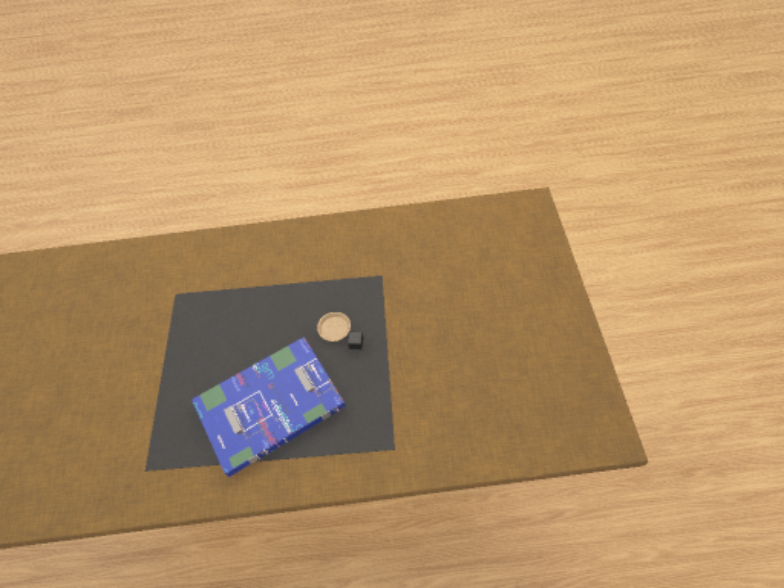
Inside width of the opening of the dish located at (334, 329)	2 in
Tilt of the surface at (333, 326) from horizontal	1 degree
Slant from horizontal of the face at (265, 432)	0 degrees
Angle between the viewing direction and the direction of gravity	33 degrees
